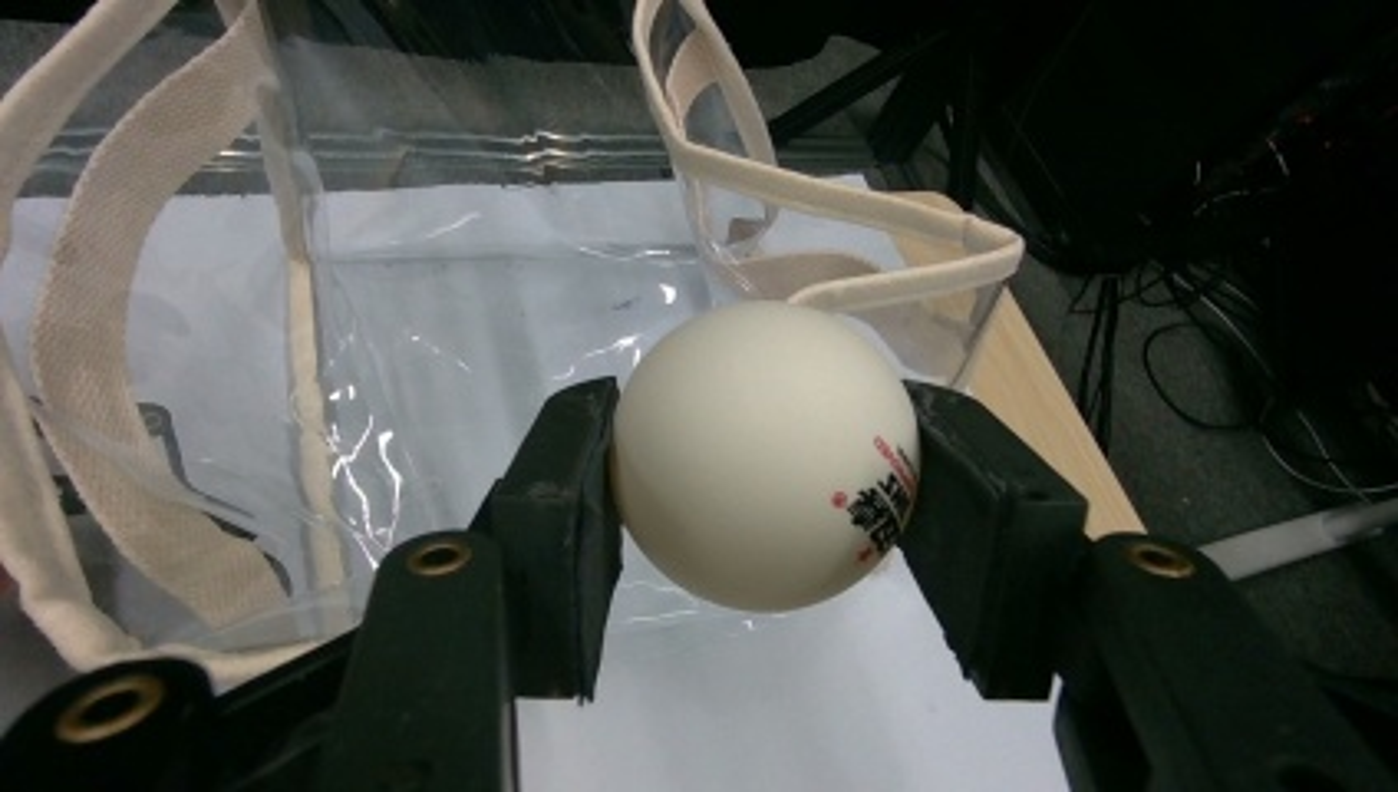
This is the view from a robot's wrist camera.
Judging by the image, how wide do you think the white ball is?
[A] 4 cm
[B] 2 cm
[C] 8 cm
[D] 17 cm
A
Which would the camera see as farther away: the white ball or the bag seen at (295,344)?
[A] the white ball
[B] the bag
B
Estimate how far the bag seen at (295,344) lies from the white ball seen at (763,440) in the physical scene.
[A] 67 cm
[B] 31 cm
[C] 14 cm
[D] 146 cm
B
